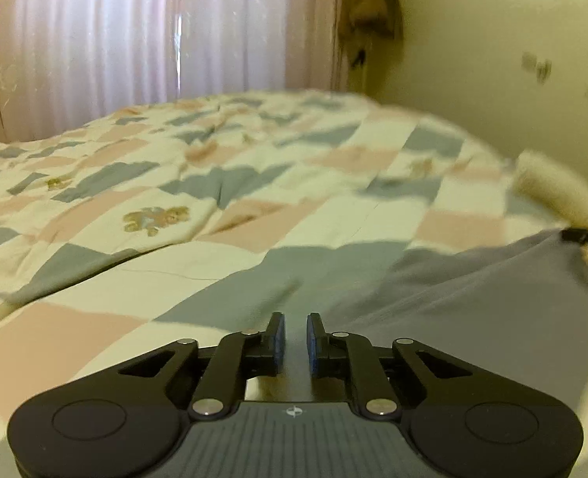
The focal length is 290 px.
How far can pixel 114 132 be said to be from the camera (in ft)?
2.371

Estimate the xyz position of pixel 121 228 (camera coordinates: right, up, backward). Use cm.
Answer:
(-20.1, 1.4, -30.1)

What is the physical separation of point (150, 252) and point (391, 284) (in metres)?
0.232

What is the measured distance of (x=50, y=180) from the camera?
453 mm

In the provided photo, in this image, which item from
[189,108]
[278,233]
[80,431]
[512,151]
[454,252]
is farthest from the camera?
[512,151]

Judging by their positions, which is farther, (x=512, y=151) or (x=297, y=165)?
(x=512, y=151)

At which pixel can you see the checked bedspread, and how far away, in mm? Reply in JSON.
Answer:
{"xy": [181, 177], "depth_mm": 409}

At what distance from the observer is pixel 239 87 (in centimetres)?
166.2

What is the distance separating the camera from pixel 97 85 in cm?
123.7

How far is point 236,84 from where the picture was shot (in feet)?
5.380

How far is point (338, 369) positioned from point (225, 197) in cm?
33.2

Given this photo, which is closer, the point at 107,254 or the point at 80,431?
the point at 80,431

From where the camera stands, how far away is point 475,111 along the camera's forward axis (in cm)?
140.0

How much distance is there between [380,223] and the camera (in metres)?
0.306

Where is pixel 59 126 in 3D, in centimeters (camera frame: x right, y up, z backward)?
(-138.5, 68.9, -122.9)

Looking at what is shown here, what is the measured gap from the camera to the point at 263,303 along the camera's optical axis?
0.714 feet

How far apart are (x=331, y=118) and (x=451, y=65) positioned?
54.06 inches

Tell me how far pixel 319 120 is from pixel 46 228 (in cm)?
67.0
